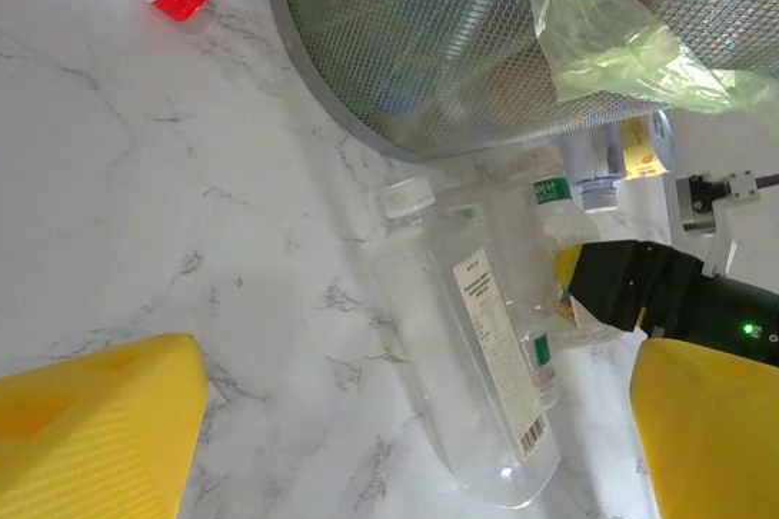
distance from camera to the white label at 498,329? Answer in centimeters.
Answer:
33.4 centimeters from the camera.
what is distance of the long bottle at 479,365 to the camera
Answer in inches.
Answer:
12.7 inches or so.
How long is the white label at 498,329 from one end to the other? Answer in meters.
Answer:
Around 0.124 meters, longest side.
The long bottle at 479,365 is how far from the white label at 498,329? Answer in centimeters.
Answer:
It's about 2.5 centimeters.
